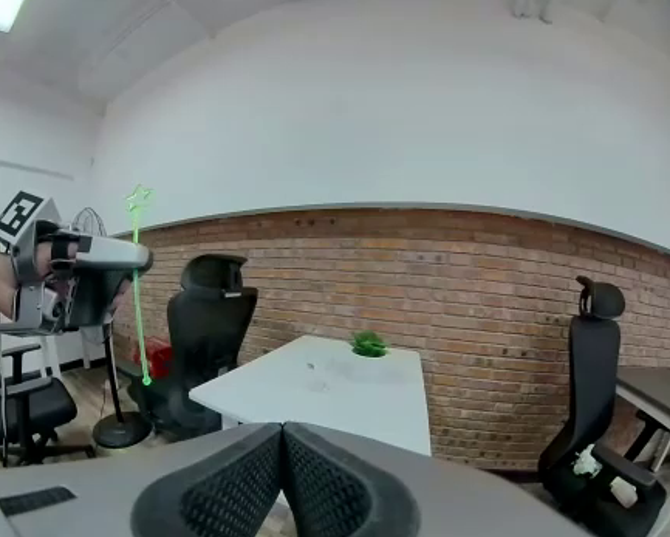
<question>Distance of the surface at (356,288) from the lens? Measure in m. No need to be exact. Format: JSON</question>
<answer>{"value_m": 1.24}</answer>
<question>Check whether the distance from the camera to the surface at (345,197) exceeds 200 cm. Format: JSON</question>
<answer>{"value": false}</answer>
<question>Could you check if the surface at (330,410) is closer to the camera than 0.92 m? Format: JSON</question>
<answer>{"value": true}</answer>
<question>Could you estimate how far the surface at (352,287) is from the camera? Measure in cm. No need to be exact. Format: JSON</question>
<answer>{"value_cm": 124}</answer>
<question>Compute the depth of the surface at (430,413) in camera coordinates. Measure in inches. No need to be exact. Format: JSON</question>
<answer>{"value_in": 43}</answer>
